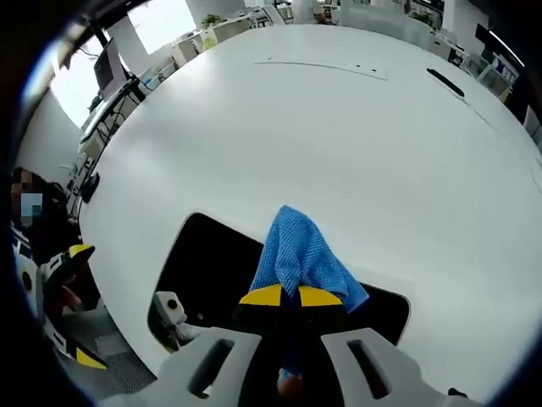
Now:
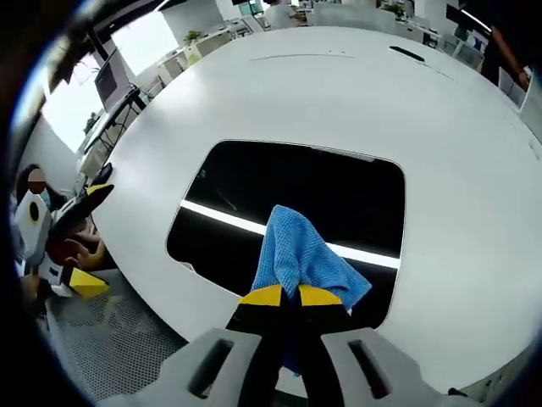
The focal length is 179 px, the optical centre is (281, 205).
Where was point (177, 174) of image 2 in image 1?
[151, 237]
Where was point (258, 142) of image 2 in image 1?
[241, 232]
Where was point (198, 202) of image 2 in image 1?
[173, 292]
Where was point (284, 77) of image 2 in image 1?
[295, 103]
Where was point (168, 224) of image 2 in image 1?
[147, 298]
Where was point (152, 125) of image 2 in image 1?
[138, 137]
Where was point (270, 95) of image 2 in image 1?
[270, 135]
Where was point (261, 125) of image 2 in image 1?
[249, 196]
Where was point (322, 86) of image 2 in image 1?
[343, 132]
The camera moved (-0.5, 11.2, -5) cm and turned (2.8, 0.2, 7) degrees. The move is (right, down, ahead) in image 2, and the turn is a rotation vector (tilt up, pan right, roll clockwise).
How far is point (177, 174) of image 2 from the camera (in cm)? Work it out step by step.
Match in image 1: (151, 237)
Lens distortion: too large to triangulate
Depth ≈ 22.3 cm
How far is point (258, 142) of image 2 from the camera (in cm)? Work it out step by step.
Match in image 1: (241, 232)
Lens distortion: small
Corrected for the turn = (241, 232) rotated by (-2.8, -0.2, -7) degrees = (244, 246)
Parallax in y = 246 − 142 = 104 px
Pixels from centre = 246 − 205 = 41 px
Depth = (focal length × move down − pixels from centre × move ahead) ÷ parallax = (179 × 11.2 − 41 × (-5)) ÷ 104 = (2004.8 − (-205)) ÷ 104 = 2209.8 ÷ 104 = 21.2 cm
